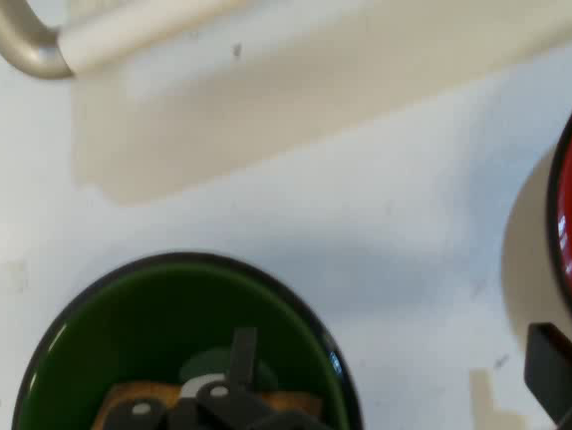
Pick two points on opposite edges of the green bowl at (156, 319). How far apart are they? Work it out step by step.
Actual span ≈ 14.1 cm
Opposite edges: (24, 376), (332, 340)
Apparent span = sqrt((332 - 24)^2 + (376 - 340)^2) = 310 px
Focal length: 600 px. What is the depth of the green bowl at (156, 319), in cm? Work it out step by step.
Depth = focal length * actual span / apparent span = 600 * 14.1 / 310 = 27.3 cm
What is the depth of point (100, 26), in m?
0.21
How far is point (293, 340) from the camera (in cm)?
25.9
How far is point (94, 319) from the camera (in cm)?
27.7
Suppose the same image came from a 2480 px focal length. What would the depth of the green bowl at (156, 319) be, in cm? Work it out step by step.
Depth = focal length * actual span / apparent span = 2480 * 14.1 / 310 = 112.8 cm
